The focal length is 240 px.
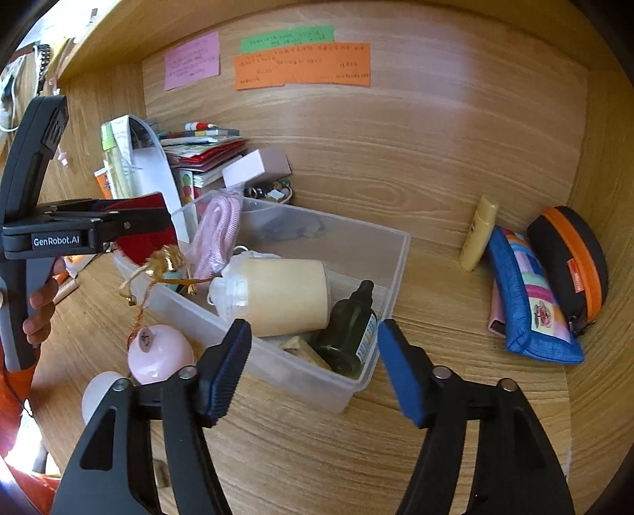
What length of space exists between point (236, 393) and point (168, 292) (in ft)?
0.321

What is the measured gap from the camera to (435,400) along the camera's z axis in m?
0.062

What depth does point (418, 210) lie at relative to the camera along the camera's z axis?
319 millimetres

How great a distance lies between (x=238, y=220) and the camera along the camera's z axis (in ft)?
0.848

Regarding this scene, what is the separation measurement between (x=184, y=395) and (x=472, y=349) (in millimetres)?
246

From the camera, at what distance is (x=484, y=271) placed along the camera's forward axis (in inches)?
11.19

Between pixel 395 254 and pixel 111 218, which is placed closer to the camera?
pixel 111 218

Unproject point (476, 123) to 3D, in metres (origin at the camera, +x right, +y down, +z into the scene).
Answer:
(0.202, -0.173, 0.217)

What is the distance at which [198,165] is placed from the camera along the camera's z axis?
282 millimetres

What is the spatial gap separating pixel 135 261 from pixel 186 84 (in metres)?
0.358

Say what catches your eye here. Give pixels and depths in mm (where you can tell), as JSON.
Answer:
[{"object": "cream cylinder", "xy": [285, 292], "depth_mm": 155}, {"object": "clear plastic bin", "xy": [396, 254]}, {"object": "dark green bottle", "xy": [348, 337], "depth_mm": 172}, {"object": "pink round case", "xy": [159, 352], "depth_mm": 155}, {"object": "yellow tube", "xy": [479, 234], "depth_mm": 249}, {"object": "small yellowish block", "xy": [300, 348], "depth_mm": 163}]

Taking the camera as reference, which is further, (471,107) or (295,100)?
(295,100)

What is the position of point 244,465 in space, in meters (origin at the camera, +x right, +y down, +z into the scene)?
(-0.049, 0.145, 0.126)

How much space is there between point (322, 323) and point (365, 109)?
267 millimetres

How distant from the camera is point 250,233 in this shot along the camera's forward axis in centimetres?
30.7

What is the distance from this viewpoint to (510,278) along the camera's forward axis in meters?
0.192

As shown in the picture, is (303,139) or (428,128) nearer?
(428,128)

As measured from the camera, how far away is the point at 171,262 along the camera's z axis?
192 millimetres
